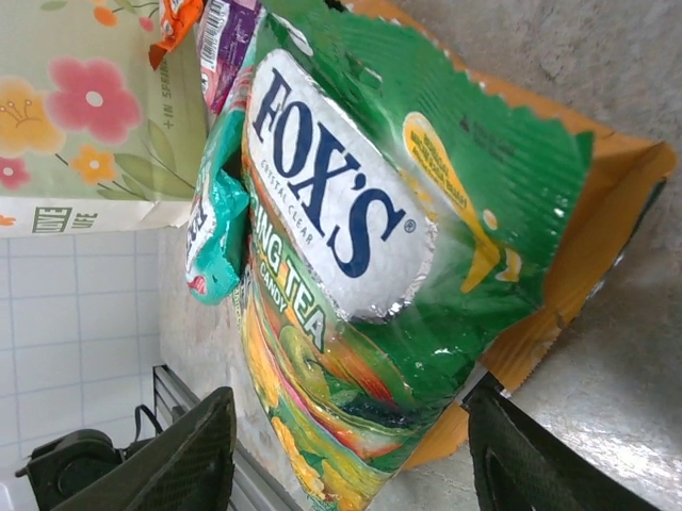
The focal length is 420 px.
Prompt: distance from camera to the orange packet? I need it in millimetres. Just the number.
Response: 305

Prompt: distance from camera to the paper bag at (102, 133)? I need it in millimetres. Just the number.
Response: 316

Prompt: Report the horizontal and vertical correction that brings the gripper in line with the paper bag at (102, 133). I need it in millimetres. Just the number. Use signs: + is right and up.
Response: [-191, 19]

